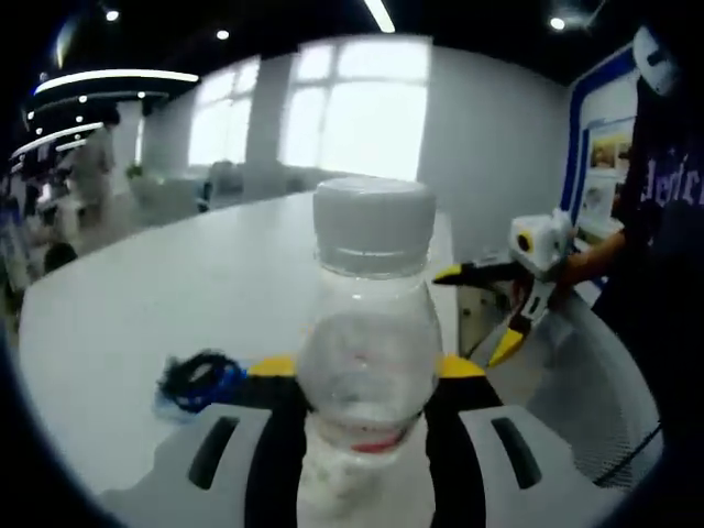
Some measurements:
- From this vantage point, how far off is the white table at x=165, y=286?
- 41.7 cm.
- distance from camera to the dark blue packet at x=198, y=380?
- 20.7 cm.
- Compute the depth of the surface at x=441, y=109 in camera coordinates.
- 193.9 cm.
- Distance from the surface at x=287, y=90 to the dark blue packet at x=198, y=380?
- 327.4 cm.
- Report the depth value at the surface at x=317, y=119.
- 240.5 cm.
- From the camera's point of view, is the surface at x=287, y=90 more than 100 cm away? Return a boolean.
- True
